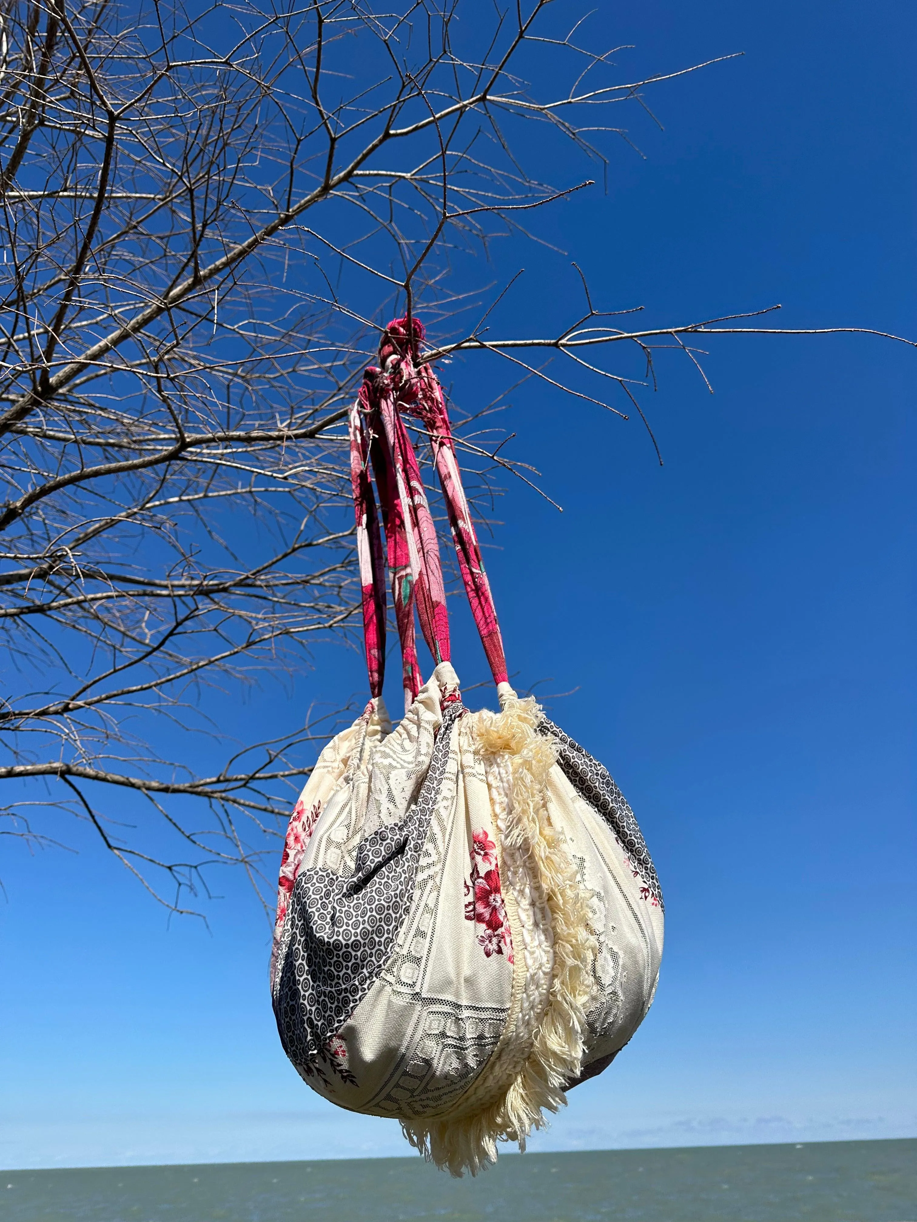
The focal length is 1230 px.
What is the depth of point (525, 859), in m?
1.018
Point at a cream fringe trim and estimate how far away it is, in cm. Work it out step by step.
Position in the image: (570, 958)
Edge pixels: (493, 1160), (537, 705)
Size in the image = √((537 - 493)² + (1160 - 705)²) = 457 px
Physical size ≈ 37.1 cm
Depth = focal length · physical size / size in the image = 1230 · 37.1 / 457 = 99.9 cm
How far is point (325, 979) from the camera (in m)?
0.988
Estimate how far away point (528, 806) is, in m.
1.014
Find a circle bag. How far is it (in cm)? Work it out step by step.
Position in the image: (449, 851)
Edge pixels: (400, 319), (479, 1162)
Size in the image = √((479 - 400)² + (1162 - 319)²) = 847 px
Physical size ≈ 69.7 cm
Depth = focal length · physical size / size in the image = 1230 · 69.7 / 847 = 101.2 cm
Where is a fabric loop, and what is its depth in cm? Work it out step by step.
Position in the image: (410, 515)
Edge pixels: (391, 324), (413, 698)
Size in the image = √((413 - 391)² + (698 - 324)²) = 375 px
Physical size ≈ 37.7 cm
Depth = focal length · physical size / size in the image = 1230 · 37.7 / 375 = 123.7 cm
